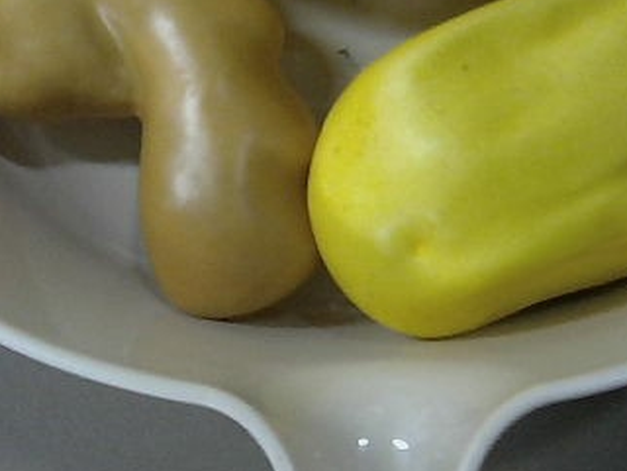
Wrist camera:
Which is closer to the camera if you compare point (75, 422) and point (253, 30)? point (253, 30)
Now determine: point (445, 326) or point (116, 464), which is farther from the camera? point (116, 464)
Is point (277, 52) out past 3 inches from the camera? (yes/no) yes
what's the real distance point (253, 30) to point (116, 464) about 4 inches
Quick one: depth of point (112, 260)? about 8 inches
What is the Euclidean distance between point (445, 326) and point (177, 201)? about 2 inches
